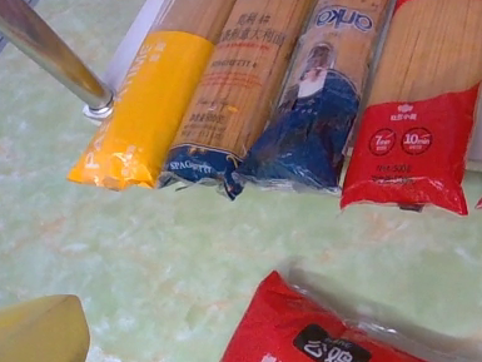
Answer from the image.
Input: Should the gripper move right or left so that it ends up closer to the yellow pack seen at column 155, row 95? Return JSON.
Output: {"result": "left"}
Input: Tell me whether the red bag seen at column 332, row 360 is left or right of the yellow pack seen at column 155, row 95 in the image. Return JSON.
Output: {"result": "right"}
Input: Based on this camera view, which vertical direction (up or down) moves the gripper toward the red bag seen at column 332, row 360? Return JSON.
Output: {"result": "down"}
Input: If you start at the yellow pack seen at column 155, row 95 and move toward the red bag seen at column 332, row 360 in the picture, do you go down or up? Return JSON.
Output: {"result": "down"}
